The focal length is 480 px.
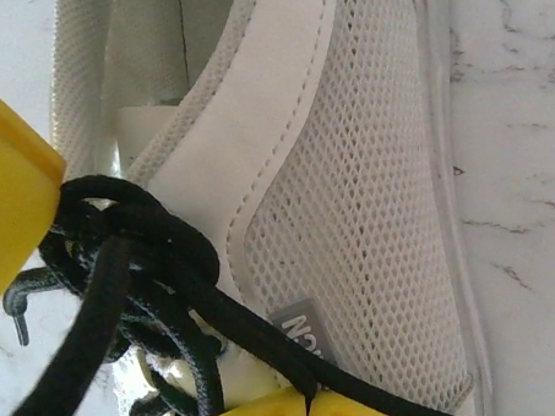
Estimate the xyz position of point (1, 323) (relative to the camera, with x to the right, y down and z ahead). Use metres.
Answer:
(-0.128, 0.054, 0.228)

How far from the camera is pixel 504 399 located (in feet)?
0.398

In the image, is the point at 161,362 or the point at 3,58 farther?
the point at 3,58

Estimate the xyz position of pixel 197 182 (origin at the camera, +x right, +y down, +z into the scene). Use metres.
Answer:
(-0.014, -0.004, 0.086)

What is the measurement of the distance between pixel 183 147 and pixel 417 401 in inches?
2.81

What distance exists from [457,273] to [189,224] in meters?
0.075

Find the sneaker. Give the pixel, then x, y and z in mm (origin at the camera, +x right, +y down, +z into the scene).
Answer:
(366, 179), at (18, -6, 98)

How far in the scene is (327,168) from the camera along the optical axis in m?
0.093

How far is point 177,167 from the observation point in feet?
0.283

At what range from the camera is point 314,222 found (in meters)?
0.092

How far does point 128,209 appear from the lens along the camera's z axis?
7.6 centimetres

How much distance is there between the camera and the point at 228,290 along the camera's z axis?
84 millimetres

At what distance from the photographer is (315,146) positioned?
9.1 cm

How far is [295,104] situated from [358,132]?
18 mm

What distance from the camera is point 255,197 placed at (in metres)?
0.085

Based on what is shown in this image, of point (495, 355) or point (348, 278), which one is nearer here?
point (348, 278)

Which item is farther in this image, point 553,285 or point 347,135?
point 553,285

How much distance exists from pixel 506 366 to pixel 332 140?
7.9 centimetres
